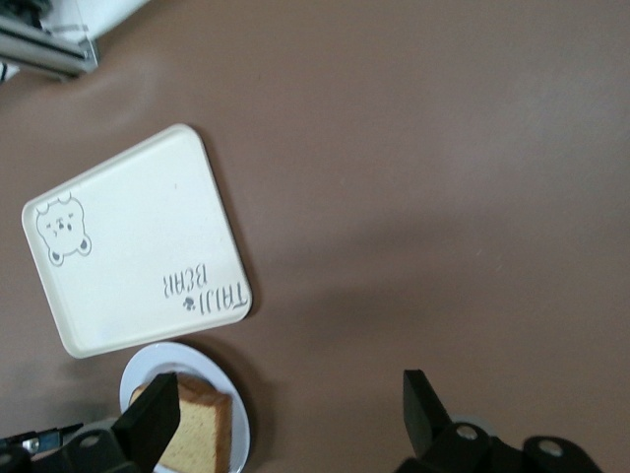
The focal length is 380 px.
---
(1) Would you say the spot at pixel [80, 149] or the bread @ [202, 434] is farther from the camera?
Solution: spot at pixel [80, 149]
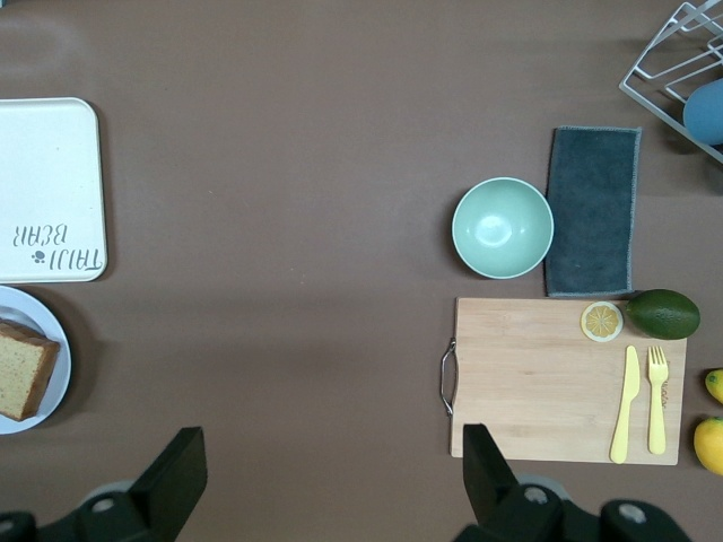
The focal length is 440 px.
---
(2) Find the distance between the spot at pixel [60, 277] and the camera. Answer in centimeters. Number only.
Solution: 64.6
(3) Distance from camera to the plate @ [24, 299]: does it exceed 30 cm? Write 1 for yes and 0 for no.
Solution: 1
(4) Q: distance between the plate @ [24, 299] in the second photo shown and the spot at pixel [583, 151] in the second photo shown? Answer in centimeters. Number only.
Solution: 82.3
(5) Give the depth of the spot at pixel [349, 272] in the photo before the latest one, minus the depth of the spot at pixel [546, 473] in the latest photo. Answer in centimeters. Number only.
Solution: -19.7
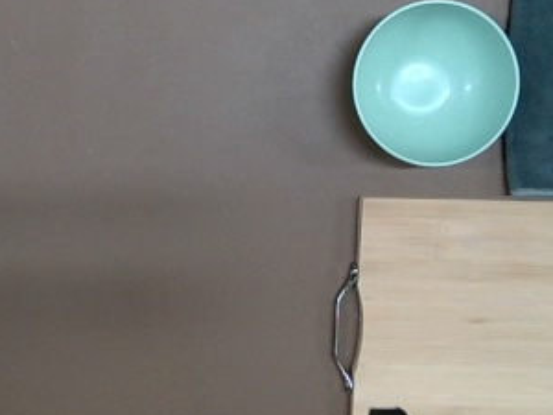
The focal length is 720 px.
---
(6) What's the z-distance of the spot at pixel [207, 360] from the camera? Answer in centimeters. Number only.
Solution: 65.2
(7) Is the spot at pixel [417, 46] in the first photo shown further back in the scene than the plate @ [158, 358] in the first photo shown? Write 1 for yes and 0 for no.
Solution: 0
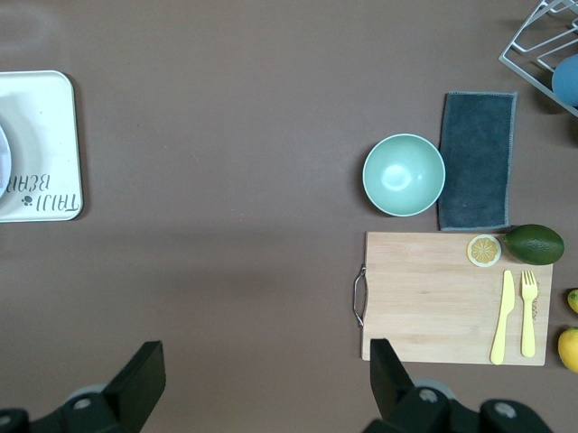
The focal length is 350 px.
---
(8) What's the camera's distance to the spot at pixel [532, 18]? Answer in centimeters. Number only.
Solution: 57.6
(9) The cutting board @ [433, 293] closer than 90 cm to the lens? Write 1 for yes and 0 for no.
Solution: 1
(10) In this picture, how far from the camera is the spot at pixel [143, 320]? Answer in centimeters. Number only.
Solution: 65.0
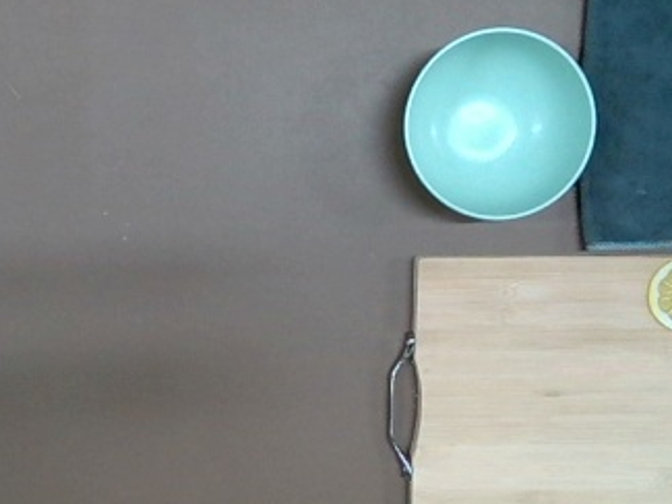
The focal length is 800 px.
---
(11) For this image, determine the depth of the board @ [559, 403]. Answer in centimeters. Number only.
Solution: 64.6
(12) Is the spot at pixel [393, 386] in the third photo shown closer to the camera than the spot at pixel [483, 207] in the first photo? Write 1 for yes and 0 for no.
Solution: 0
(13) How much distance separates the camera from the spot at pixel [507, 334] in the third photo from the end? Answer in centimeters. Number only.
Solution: 65.6
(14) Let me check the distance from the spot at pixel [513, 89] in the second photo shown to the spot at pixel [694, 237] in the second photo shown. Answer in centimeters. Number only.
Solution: 33.2
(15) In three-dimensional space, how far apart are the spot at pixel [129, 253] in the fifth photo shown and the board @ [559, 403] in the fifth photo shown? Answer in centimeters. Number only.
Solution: 35.3
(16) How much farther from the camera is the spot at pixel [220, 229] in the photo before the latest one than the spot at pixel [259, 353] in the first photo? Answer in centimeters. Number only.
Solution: 12.7
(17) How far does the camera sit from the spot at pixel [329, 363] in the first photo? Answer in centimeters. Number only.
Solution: 46.9
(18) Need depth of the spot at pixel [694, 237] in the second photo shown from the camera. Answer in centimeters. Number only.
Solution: 61.6
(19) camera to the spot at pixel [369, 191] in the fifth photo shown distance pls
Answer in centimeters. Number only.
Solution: 62.3
